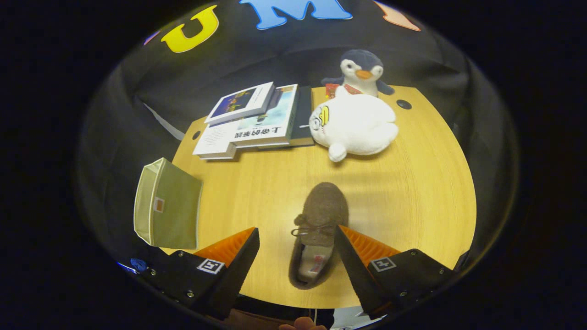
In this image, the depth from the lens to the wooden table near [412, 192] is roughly 10.1 in.
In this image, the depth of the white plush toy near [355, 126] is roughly 9.8 in.
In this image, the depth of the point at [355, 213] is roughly 10.9 in.
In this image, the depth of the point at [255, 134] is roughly 13.8 in.
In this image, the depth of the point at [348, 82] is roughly 10.5 in.
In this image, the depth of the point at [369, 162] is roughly 12.5 in.
